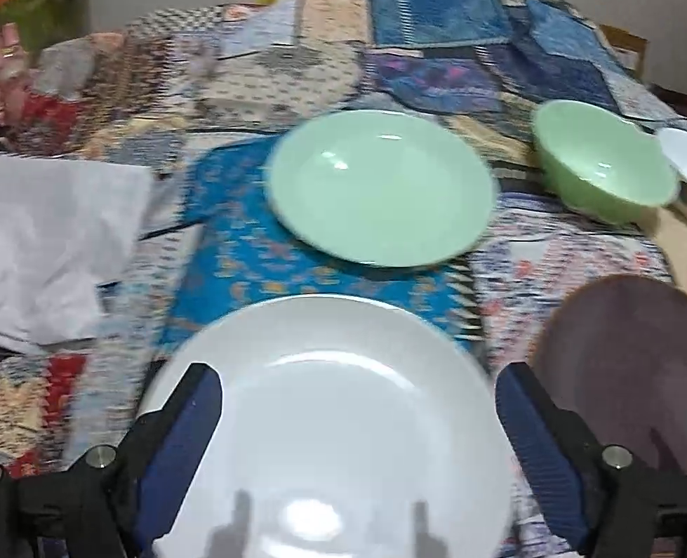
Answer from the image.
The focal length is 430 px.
Question: How far do you reckon the spot at (372,243) is from the spot at (68,401), in cm? No need to be exact. Leave out the unit.
Answer: 31

Question: The spot at (252,67) vs the spot at (68,401), which is nearer the lens?
Answer: spot at (68,401)

Question: What distance separates the spot at (51,112) from the camera, in cm? No need to be exact. Leave out the unit.
Answer: 67

Question: Would the spot at (233,501) be farther from the viewpoint than the spot at (104,290)? (yes/no)
Answer: no

Question: Distance from camera to the spot at (59,5) minus distance to the spot at (372,243): what is it, in cm? No need to be exact. Leave out the unit.
Answer: 72

